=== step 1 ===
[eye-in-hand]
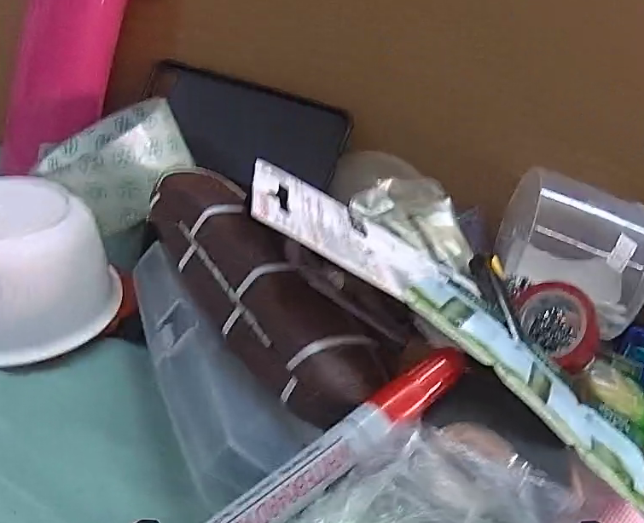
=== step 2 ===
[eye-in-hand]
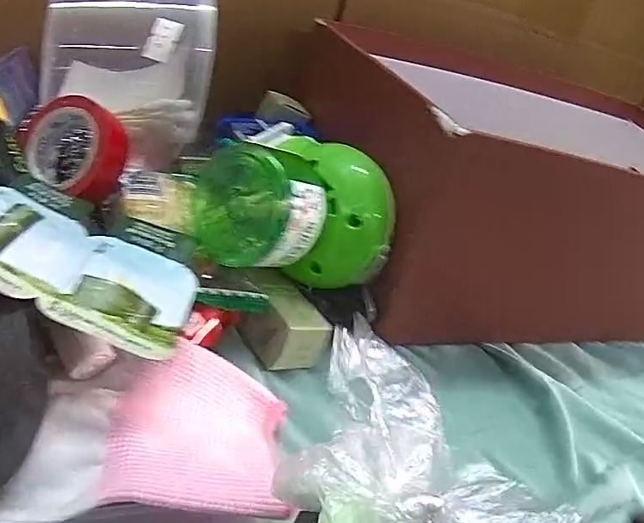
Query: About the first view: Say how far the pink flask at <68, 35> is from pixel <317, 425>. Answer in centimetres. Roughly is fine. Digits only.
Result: 27
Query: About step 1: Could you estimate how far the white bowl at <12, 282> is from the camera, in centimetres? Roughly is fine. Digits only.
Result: 24
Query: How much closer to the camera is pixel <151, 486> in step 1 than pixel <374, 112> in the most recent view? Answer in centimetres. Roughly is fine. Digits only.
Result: 7
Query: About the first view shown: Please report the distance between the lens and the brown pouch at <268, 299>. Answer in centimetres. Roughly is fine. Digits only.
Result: 24
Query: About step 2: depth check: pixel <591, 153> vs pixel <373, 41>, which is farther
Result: pixel <591, 153>
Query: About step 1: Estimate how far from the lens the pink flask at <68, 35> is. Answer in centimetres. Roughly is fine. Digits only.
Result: 34
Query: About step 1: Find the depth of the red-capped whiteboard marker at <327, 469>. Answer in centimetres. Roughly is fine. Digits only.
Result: 19
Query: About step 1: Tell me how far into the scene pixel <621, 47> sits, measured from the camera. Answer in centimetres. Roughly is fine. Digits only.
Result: 36
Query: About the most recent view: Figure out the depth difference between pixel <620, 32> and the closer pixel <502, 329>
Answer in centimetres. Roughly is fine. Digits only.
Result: 17
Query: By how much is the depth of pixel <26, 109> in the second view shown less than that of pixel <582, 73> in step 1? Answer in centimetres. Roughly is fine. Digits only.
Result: 6
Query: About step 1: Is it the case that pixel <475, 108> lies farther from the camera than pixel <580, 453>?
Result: Yep
